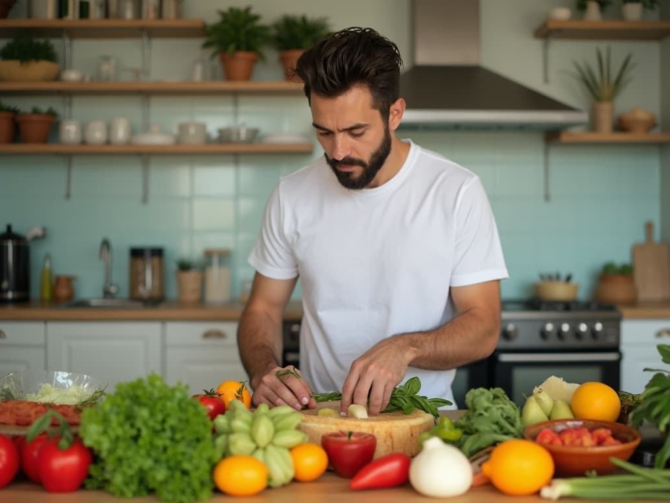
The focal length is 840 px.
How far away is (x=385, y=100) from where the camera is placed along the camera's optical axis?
2.03 m

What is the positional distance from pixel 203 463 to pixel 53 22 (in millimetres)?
3259

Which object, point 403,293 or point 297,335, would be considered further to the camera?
point 297,335

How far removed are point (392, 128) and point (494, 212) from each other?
7.25ft

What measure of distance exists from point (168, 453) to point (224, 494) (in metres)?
0.14

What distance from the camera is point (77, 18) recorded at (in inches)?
159

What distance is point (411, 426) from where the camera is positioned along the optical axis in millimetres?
1510

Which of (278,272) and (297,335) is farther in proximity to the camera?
(297,335)

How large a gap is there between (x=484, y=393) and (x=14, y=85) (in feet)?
10.7

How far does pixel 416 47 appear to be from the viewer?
400 centimetres

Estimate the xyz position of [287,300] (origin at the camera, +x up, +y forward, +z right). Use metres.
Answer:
(-0.14, 2.47, -0.14)

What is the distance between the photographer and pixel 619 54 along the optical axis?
429 centimetres

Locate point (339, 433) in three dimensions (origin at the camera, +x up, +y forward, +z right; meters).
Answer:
(-0.31, 1.44, 0.01)

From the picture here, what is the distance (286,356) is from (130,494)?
2325mm

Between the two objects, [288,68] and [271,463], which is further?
[288,68]

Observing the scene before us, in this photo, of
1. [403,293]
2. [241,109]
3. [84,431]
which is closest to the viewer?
[84,431]

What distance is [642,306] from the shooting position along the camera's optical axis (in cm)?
389

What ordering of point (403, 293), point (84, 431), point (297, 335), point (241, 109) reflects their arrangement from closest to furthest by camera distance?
point (84, 431) → point (403, 293) → point (297, 335) → point (241, 109)

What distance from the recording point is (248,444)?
4.42ft

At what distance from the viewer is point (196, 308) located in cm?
381

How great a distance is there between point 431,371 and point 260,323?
1.59ft

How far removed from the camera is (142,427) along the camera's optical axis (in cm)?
122

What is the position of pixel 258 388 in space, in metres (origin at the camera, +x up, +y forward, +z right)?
(-0.29, 1.76, -0.16)
